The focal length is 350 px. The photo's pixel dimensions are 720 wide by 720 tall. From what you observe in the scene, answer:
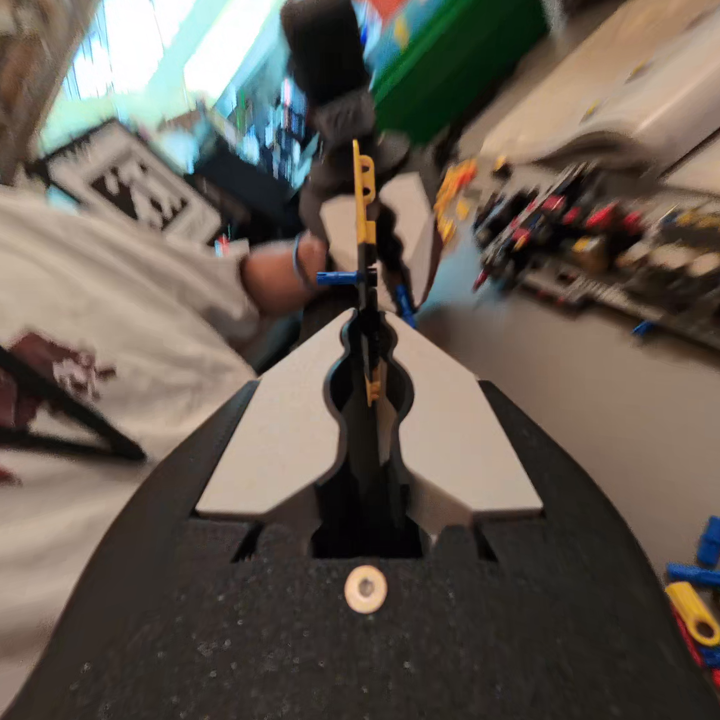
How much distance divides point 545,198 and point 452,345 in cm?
12.0

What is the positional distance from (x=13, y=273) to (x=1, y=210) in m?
0.07

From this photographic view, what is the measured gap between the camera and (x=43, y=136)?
4397 mm

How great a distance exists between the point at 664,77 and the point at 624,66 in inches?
5.34

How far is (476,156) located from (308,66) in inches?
11.00

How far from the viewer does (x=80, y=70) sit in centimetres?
420.5

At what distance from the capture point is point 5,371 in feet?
0.87

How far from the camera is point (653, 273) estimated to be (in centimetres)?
16.4

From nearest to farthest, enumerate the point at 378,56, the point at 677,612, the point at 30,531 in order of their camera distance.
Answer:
the point at 677,612
the point at 30,531
the point at 378,56

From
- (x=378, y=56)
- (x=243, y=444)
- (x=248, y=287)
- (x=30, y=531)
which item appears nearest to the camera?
(x=243, y=444)

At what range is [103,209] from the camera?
0.69 m

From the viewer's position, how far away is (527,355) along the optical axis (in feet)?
0.69

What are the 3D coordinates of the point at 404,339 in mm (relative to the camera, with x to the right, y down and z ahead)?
(15, -7, 113)

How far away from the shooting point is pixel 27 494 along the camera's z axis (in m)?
0.25

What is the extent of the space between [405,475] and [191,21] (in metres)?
6.29

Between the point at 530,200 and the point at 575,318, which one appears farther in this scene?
the point at 530,200

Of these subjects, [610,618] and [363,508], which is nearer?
[610,618]

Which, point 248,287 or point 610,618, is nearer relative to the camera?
point 610,618

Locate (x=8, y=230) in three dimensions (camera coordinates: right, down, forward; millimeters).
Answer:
(-324, -121, 332)

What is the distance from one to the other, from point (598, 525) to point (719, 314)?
0.14 meters

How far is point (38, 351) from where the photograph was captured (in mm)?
289

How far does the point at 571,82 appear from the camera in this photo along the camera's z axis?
342 mm

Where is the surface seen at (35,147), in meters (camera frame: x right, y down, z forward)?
(-3.966, -2.615, 4.353)
